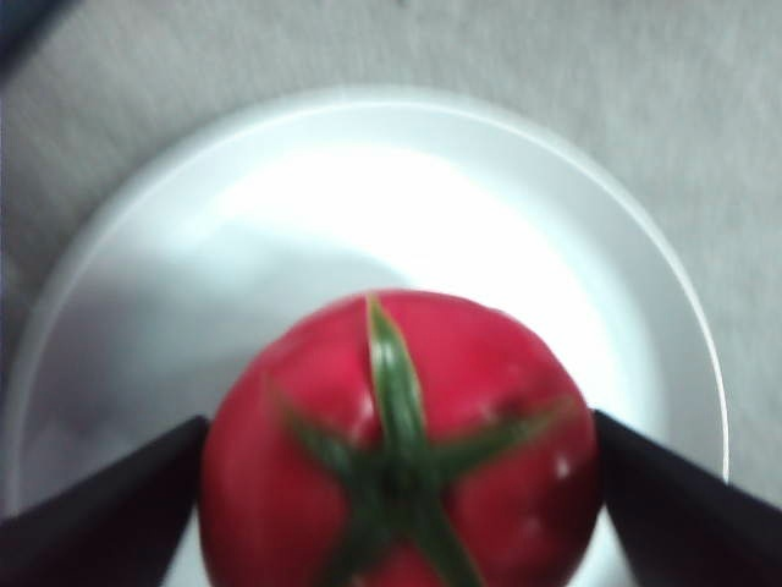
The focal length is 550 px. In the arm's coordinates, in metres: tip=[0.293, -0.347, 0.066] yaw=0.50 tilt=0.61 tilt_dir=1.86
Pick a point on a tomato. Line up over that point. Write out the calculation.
Tomato: pixel (406, 443)
Where the gripper would land: (404, 427)
Gap right in the picture ≈ -0.004 m
Gap up in the picture ≈ -0.003 m
Picture right, in the arm's axes = (cos(yaw), sin(yaw)) = (cos(0.50), sin(0.50)) = (0.878, 0.479)
Picture up, in the arm's axes = (-sin(yaw), cos(yaw)) = (-0.479, 0.878)
Move = gap right × picture right + gap up × picture up = -0.004 × (0.878, 0.479) + (-0.003) × (-0.479, 0.878) = (-0.002, -0.005) m
Target = tip + move = (0.293, -0.347) + (-0.002, -0.005) = (0.291, -0.352) m
Length of the move = √((-0.002)² + (-0.005)²) = 0.005 m
Lined up before moving (within 0.02 m)? 0.005 < 0.02, so yes
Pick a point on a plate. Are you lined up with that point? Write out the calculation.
Plate: pixel (313, 198)
Where the gripper would land: (404, 427)
Gap right in the picture ≈ -0.022 m
Gap up in the picture ≈ 0.064 m
Picture right, in the arm's axes = (cos(yaw), sin(yaw)) = (cos(0.50), sin(0.50)) = (0.878, 0.479)
Picture up, in the arm's axes = (-sin(yaw), cos(yaw)) = (-0.479, 0.878)
Move = gap right × picture right + gap up × picture up = -0.022 × (0.878, 0.479) + 0.064 × (-0.479, 0.878) = (-0.050, 0.046) m
Target = tip + move = (0.293, -0.347) + (-0.050, 0.046) = (0.243, -0.301) m
Length of the move = √((-0.050)² + 0.046²) = 0.068 m
Lined up (within 0.02 m)? 0.068 ≥ 0.02, so no
